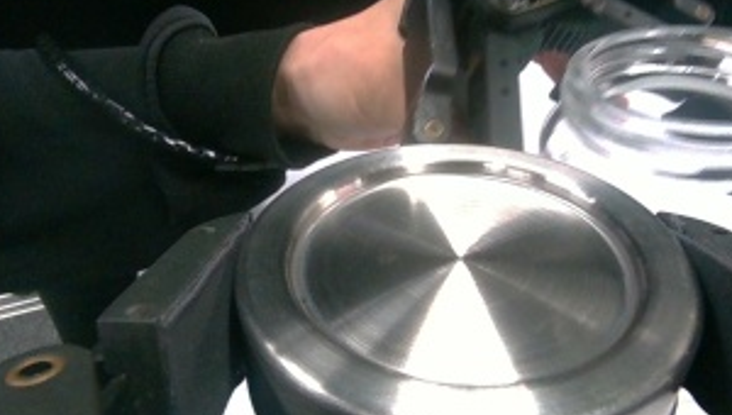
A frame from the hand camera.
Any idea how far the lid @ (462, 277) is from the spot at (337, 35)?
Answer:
17.4 centimeters
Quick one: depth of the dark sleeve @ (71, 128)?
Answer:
27.7 centimeters
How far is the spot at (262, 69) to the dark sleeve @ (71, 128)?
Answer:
10.7 centimeters
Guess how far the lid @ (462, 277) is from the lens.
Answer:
8.0 centimeters
